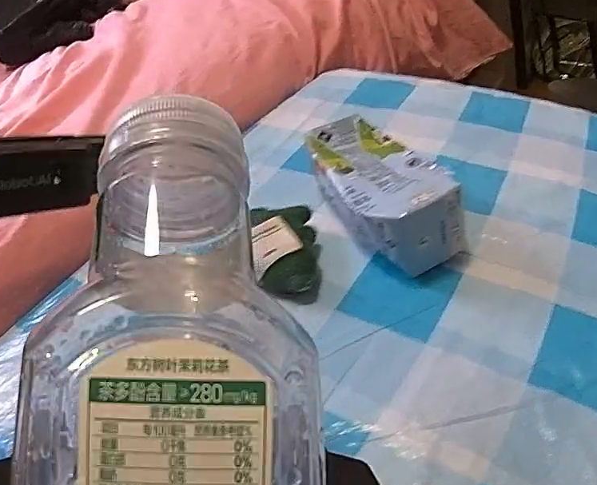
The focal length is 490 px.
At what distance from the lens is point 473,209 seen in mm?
309

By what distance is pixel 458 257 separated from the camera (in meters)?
0.281

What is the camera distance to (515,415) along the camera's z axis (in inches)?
7.84

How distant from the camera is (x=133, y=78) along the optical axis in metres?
0.503

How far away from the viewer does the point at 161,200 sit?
10.8 centimetres

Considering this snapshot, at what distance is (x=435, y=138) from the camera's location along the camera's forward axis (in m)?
0.380

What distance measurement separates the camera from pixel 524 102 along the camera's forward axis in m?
0.397

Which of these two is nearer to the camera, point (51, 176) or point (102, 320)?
point (102, 320)

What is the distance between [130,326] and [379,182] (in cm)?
23.1

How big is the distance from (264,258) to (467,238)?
4.96 inches

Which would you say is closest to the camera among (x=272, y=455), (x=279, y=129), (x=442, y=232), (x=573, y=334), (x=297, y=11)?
(x=272, y=455)

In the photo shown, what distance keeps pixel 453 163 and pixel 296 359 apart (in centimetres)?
29.3

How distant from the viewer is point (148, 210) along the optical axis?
0.107 m

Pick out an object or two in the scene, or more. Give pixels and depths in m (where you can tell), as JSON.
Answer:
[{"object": "clear plastic bottle", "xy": [169, 482]}, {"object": "scrap", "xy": [285, 250], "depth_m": 0.281}, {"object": "carton", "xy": [393, 202], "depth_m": 0.265}]

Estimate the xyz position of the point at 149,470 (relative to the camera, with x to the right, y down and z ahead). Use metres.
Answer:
(-0.022, 0.036, 0.068)

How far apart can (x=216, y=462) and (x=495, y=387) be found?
17.9 cm

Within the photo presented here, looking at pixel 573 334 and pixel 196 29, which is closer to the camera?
pixel 573 334

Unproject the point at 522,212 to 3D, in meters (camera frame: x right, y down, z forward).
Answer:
(0.148, -0.023, 0.298)
